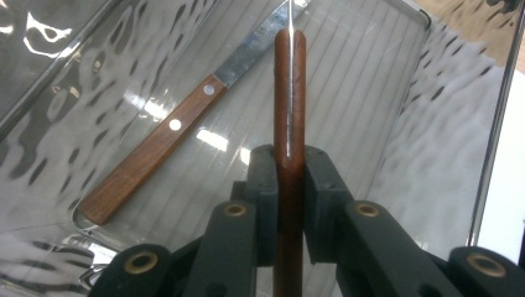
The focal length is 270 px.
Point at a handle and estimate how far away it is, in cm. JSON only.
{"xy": [110, 194], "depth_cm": 13.3}
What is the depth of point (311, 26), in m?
0.194
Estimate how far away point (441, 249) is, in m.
0.112
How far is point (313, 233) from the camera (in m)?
0.075
